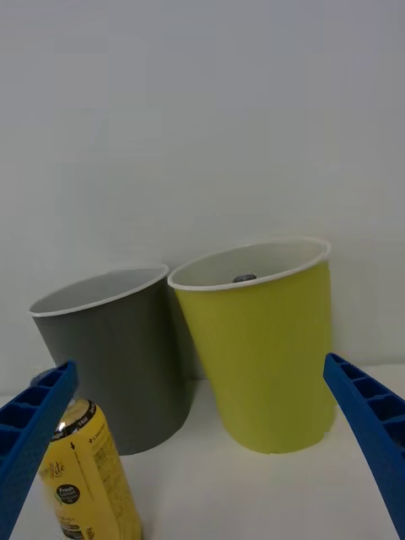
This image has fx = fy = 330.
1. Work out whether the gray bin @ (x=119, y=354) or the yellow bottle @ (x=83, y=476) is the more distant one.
I'd go with the gray bin.
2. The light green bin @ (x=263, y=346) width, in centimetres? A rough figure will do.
I'd put it at 16 centimetres.
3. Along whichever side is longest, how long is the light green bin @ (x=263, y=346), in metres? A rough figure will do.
My estimate is 0.28 metres.
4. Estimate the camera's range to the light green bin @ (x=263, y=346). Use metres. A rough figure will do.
The light green bin @ (x=263, y=346) sits about 0.35 metres away.
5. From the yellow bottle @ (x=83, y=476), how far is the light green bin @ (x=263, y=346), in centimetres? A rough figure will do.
It comes to 20 centimetres.
